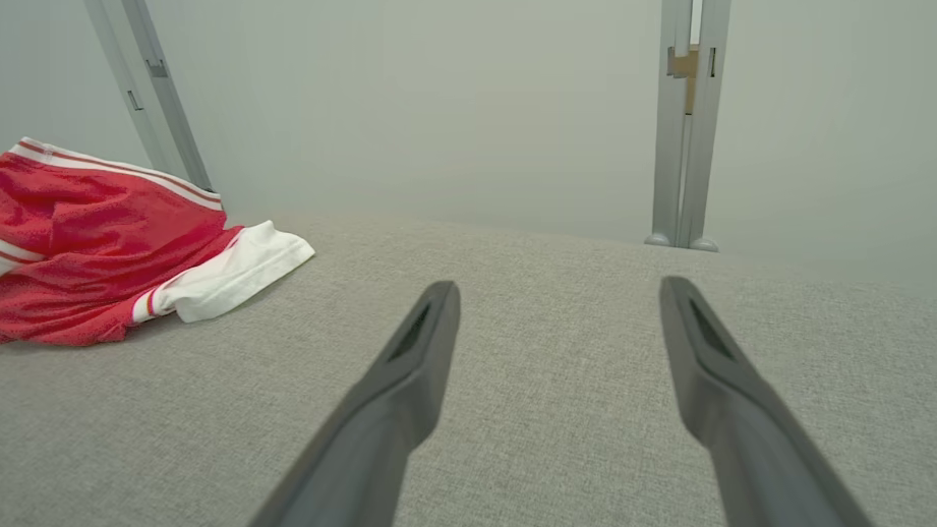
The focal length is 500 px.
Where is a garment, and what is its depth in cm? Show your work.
Pixel: (83, 247)
Edge pixels: (80, 346), (126, 164)
Size in the image = √((126 - 80)² + (346 - 164)²) = 188 px
Real size ≈ 14.3 cm
Depth = focal length · real size / size in the image = 500 · 14.3 / 188 = 38.0 cm
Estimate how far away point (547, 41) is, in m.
0.687
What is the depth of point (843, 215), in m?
0.641
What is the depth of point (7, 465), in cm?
26.9
